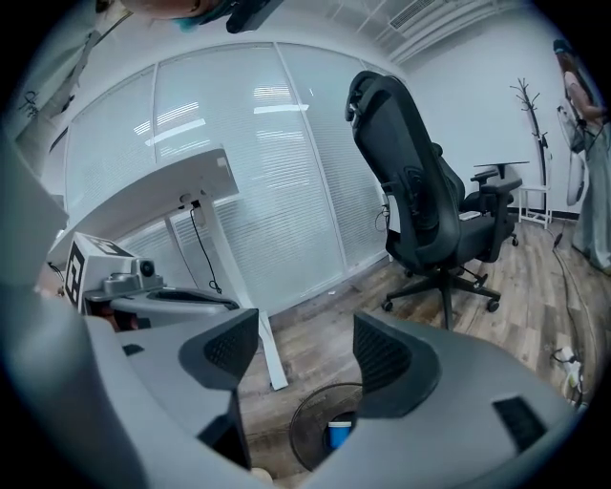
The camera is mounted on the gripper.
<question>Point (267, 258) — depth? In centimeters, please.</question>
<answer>94.2 centimeters.</answer>
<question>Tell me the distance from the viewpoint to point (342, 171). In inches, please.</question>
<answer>42.2 inches.</answer>
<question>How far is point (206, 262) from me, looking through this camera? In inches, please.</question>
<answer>31.5 inches.</answer>
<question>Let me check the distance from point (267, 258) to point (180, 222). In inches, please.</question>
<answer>23.7 inches.</answer>
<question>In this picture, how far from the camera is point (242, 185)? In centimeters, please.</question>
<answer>84.2 centimeters.</answer>
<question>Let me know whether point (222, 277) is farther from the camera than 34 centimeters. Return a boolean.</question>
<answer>True</answer>
